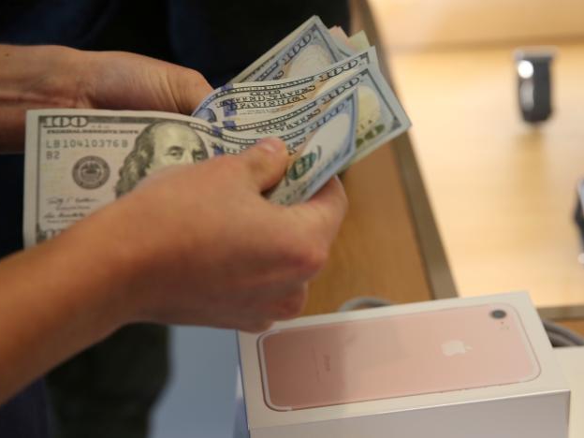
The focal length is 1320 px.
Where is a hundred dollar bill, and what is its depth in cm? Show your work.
Position in the image: (150, 146)
Edges: (26, 168), (352, 138)
Size in pixels = √((352 − 26)² + (168 − 138)²) = 327 px
Actual size ≈ 14.4 cm
Depth = focal length × actual size / size in pixels = 1320 × 14.4 / 327 = 58.1 cm
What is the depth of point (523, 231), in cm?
81.4
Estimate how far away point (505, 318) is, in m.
0.578
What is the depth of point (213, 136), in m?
0.592
